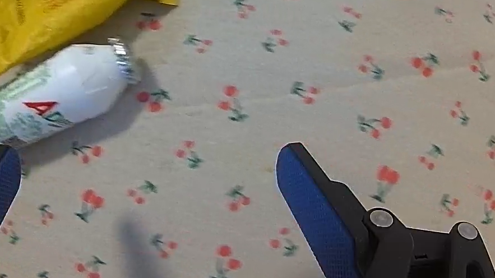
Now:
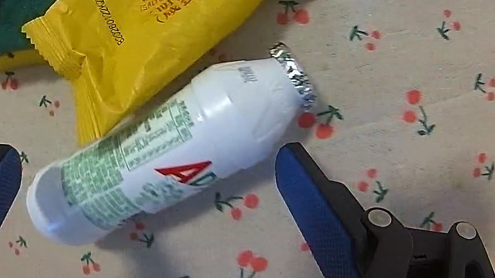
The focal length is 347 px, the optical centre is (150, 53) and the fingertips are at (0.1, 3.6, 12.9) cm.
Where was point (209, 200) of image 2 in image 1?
[67, 144]
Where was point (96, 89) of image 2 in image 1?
[0, 48]
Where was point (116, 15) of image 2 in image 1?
[24, 6]
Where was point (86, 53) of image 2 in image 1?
out of view
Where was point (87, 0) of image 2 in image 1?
out of view
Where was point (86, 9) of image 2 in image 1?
[7, 0]
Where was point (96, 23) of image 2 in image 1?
[11, 10]
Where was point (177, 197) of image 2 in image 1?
[37, 128]
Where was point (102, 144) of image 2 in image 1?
out of view
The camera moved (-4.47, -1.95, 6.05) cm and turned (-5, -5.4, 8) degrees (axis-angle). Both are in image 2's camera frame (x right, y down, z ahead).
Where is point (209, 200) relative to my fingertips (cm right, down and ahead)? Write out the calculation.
Match in image 1: (67, 144)
Lens distortion: significant, but it mostly cancels in the depth
Corrected for the turn = (67, 144) rotated by (5, 5.4, -8) degrees = (113, 119)
Parallax in x = 113 − 209 = -96 px
Pixels from centre = 113 − 150 = -37 px
Depth = (focal length × move right − pixels from centre × move ahead) ÷ parallax = (347 × (-4.47) − (-37) × 6.05) ÷ (-96) = (-1551.09 − (-223.85)) ÷ (-96) = -1327.24 ÷ (-96) = 13.8 cm
Right of the camera ≈ 2.5 cm
Down from the camera ≈ 6.3 cm
Offset = (right, down, depth) − fingertips = (2.5, 6.3, 13.8) − (0.1, 3.6, 12.9) = (2.4, 2.7, 0.9) cm
Between the fingers? no
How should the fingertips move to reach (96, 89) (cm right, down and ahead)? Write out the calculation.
Match in image 1: (0, 48)
Lens distortion: too large to triangulate
Depth ≈ 11.4 cm
Right of the camera = (x − centre x) × depth ÷ focal length = (96 − 150) × 11.4 ÷ 347 = -1.8 cm
Down from the camera = (y − centre y) × depth ÷ focal length = (89 − 53) × 11.4 ÷ 347 = 1.2 cm
Offset = (right, down, depth) − fingertips = (-1.8, 1.2, 11.4) − (0.1, 3.6, 12.9) = (-1.9, -2.4, -1.5) cm
Between the fingers? no
